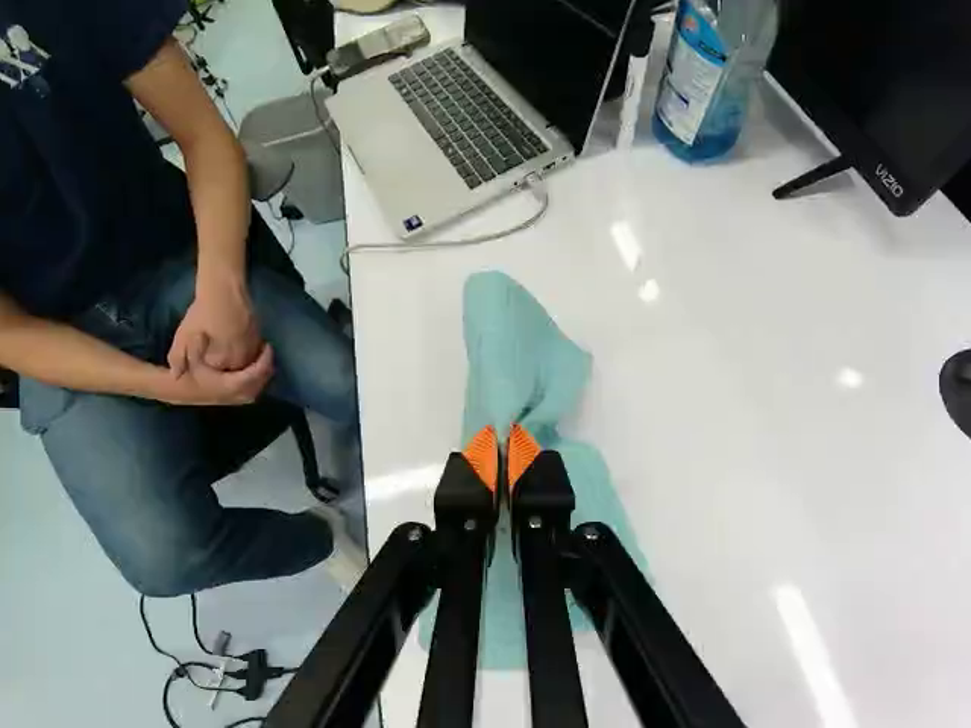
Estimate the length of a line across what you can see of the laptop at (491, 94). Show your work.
Real span ~ 32.0 cm
Opposite edges: (356, 162), (624, 29)
Span in the image = sqrt((624 - 356)**2 + (162 - 29)**2) = 299 px
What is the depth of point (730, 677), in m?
0.22
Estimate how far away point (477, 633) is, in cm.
9.4
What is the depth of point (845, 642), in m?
0.22
